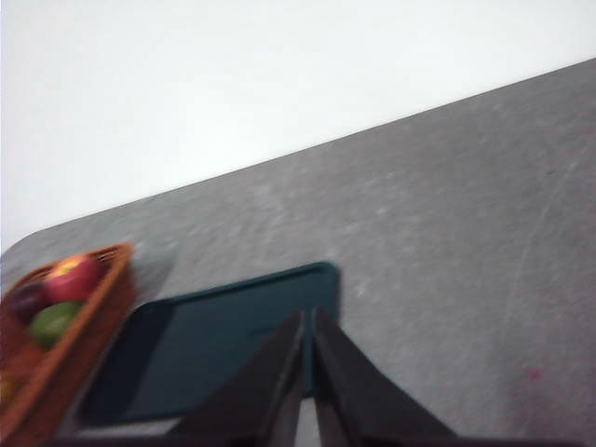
Relative to the gripper's fingertips, the dark plate at (214, 345) is positioned 9.2cm to the left, 19.6cm down and 24.6cm forward.
